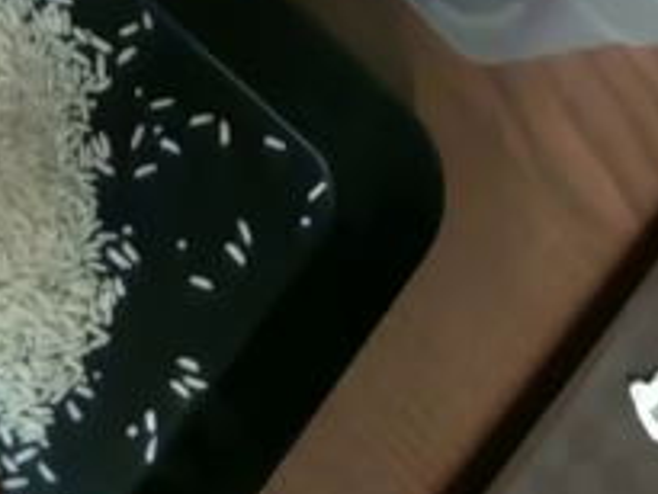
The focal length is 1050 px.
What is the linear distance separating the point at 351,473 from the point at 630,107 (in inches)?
5.66

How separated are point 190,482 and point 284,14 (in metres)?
0.118

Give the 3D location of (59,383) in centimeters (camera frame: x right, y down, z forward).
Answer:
(-6.7, 3.4, 25.5)

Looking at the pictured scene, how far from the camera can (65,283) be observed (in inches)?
10.05

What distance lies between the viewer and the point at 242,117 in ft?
0.907

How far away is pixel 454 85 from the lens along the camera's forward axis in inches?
12.15

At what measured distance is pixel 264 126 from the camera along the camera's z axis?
0.280m

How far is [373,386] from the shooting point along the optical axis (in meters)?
0.299

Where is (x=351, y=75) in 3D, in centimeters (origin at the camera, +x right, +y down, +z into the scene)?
(0.5, -4.2, 25.6)

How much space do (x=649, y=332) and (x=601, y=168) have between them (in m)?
0.052

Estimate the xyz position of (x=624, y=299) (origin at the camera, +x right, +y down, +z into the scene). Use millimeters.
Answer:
(89, 16, 337)

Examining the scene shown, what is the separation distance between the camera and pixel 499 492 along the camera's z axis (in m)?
0.313

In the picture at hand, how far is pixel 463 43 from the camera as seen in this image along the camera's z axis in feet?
0.989

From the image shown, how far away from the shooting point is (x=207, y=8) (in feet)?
0.850

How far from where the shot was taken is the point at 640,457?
1.105ft

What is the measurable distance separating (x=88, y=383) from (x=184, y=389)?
2.6 cm
